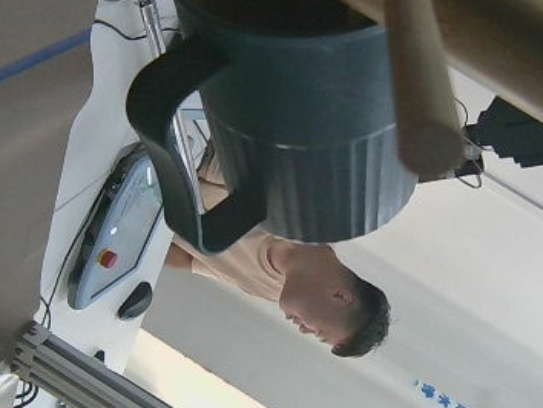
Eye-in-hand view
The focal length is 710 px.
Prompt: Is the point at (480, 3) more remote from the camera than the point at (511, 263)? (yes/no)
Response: no

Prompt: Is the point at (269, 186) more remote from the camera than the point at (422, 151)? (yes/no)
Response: yes

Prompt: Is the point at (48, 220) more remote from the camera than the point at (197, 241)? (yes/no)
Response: yes

